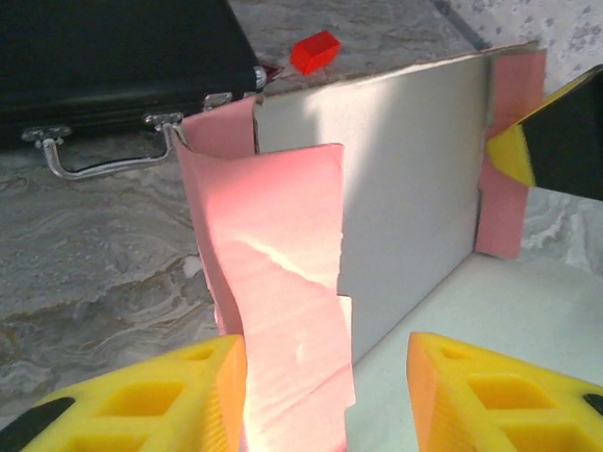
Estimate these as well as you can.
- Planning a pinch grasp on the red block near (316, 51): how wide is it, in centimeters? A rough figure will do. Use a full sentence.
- The width of the red block near (316, 51) is 4 cm.
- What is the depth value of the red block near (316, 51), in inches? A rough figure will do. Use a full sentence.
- The depth of the red block near (316, 51) is 20 in.
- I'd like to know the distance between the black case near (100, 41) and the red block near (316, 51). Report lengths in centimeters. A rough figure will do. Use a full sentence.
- The distance of the black case near (100, 41) from the red block near (316, 51) is about 24 cm.
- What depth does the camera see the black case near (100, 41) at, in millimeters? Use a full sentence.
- The black case near (100, 41) is at a depth of 352 mm.
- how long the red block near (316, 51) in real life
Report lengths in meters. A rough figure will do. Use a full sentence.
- The overall length of the red block near (316, 51) works out to 0.07 m.
